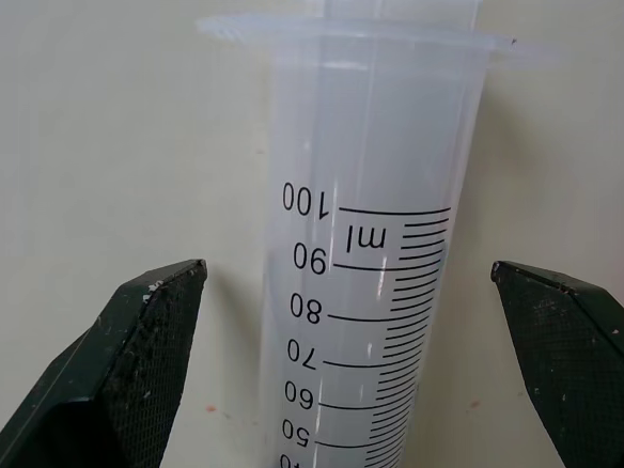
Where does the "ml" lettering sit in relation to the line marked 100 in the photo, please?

The "ml" lettering is just below the line marked 100.

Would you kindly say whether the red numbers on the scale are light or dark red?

The numbers on the scale are actually black, not red.

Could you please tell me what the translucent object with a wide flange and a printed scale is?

It looks like a large plastic syringe.

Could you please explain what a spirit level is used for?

A spirit level is used to check whether a surface is perfectly horizontal or vertical.

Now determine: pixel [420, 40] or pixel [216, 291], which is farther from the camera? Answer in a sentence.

That's pixel [216, 291].

